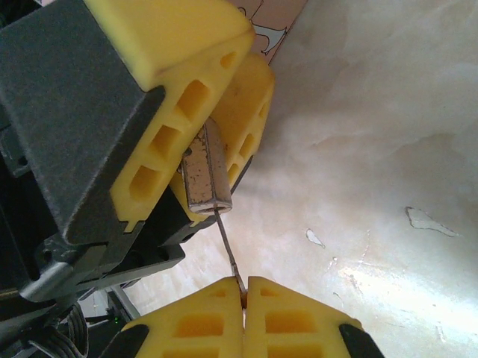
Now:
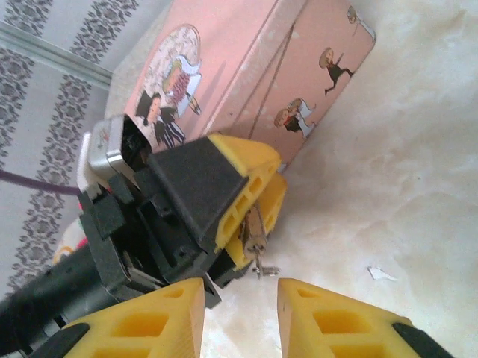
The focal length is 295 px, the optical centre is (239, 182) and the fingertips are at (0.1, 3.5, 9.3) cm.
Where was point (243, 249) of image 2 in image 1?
[189, 210]
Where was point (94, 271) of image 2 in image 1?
out of view
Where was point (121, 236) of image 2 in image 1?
out of view
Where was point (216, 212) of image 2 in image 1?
[90, 177]
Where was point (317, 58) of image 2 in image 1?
out of view
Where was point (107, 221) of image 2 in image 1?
out of view
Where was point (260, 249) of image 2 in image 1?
[219, 209]
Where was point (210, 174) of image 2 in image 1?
[81, 89]
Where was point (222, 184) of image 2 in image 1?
[103, 111]
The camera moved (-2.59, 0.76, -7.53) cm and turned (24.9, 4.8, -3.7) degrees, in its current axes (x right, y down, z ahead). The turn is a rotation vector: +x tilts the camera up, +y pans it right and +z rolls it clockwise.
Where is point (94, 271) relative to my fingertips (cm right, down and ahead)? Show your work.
In image 1: out of view, so can't triangulate
Depth by eye ≈ 14.1 cm
Right of the camera = (x - centre x) · depth / focal length = (94 - 239) · 14.1 / 295 = -6.9 cm
Down from the camera = (y - centre y) · depth / focal length = (271 - 182) · 14.1 / 295 = 4.3 cm
Offset = (right, down, depth) - fingertips = (-6.9, 4.3, 14.1) - (0.1, 3.5, 9.3) = (-7.0, 0.8, 4.8) cm
Between the fingers? no
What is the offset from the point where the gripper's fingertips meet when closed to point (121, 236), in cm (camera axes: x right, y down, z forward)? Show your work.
In image 1: out of view, so can't triangulate
Depth by eye ≈ 12.7 cm
Right of the camera = (x - centre x) · depth / focal length = (121 - 239) · 12.7 / 295 = -5.1 cm
Down from the camera = (y - centre y) · depth / focal length = (236 - 182) · 12.7 / 295 = 2.3 cm
Offset = (right, down, depth) - fingertips = (-5.1, 2.3, 12.7) - (0.1, 3.5, 9.3) = (-5.2, -1.2, 3.4) cm
Between the fingers? no
